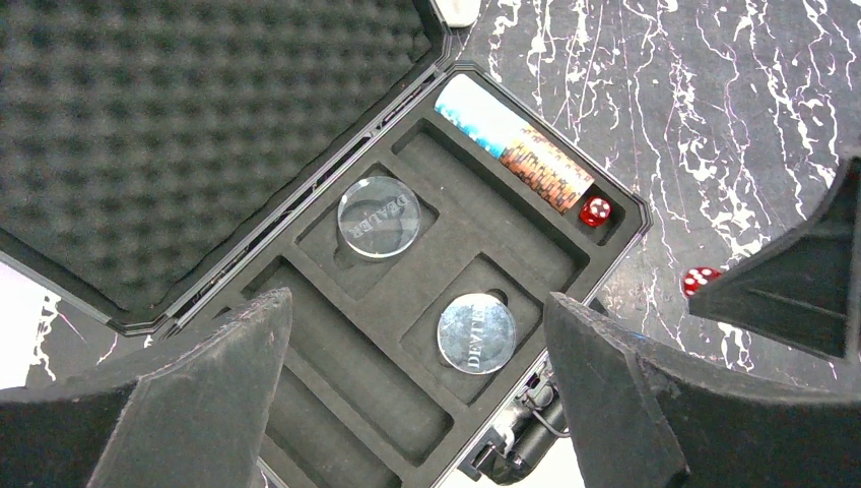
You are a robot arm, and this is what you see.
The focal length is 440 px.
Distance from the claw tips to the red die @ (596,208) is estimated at 24.8 cm.
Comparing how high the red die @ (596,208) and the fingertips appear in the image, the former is higher.
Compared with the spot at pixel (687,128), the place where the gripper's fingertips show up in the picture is lower.
